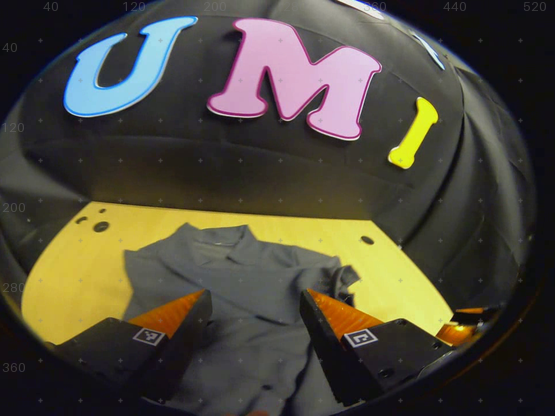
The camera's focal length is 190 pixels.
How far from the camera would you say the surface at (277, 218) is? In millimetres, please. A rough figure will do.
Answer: 575 millimeters.
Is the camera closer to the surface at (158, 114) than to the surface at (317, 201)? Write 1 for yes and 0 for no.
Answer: 1
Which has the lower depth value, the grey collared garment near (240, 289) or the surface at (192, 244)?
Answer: The grey collared garment near (240, 289).
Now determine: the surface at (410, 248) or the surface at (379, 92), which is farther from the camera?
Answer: The surface at (410, 248).
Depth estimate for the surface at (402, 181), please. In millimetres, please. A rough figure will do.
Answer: 544 millimeters.
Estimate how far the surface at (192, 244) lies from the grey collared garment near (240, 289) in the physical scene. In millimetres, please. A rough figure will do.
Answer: 167 millimeters.
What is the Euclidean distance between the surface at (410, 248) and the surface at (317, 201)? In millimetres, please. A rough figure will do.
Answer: 585 millimeters.
